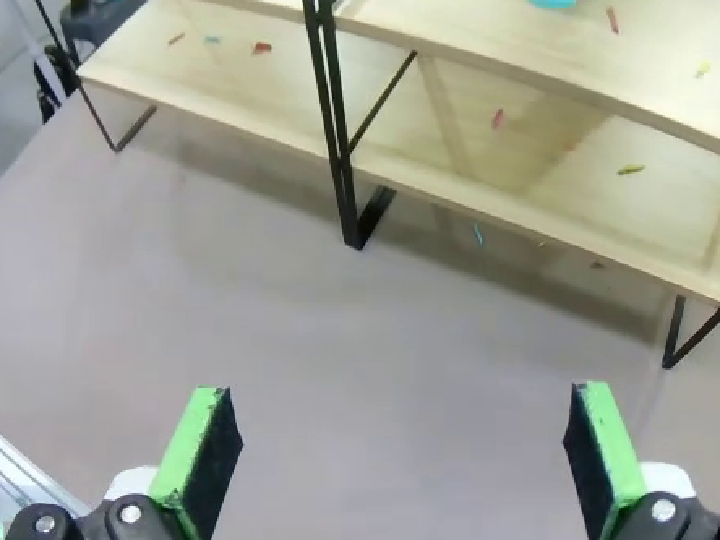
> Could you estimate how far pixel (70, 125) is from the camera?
866 mm
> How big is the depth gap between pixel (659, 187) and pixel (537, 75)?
155 mm
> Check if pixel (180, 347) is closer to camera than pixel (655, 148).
no
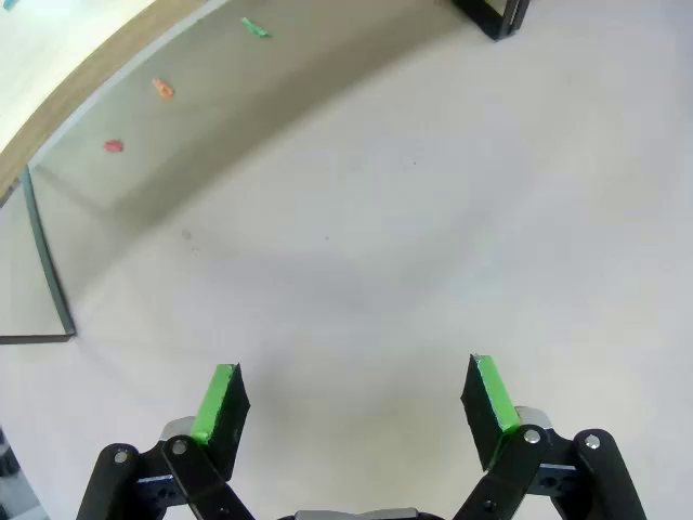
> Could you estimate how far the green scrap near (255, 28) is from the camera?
262 mm
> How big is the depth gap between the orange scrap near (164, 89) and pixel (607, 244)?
51 mm
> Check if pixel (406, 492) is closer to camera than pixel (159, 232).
yes
